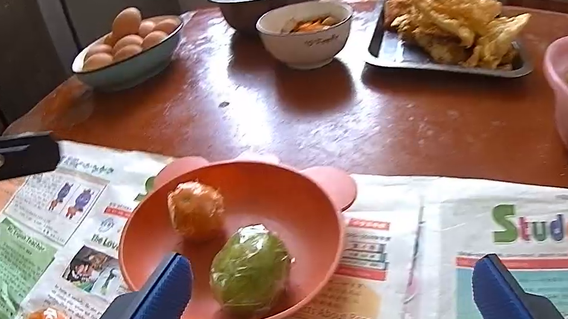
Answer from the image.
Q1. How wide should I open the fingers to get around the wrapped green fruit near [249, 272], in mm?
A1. 44 millimeters.

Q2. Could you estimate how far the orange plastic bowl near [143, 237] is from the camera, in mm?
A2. 241 millimeters.

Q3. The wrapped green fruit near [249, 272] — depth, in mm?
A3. 192 millimeters.

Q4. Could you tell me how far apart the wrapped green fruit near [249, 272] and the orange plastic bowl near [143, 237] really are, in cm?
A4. 10.5 centimeters.

